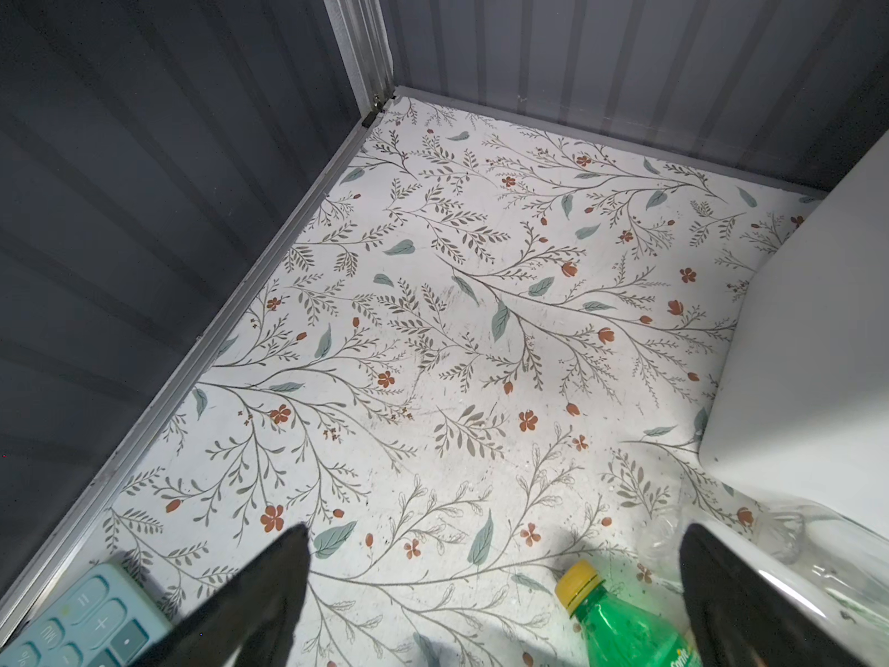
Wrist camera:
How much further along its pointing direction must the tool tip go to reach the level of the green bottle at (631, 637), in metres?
0.057 metres.
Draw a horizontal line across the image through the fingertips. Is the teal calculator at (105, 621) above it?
No.
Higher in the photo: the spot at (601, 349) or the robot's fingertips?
The spot at (601, 349).
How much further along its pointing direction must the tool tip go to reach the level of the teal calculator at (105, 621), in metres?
0.080 metres.
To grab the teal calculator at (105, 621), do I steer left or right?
Left.
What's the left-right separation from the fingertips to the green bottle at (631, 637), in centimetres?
Right by 8.1 centimetres.
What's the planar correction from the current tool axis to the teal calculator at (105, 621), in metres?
Left by 0.250 metres, then down by 0.177 metres.
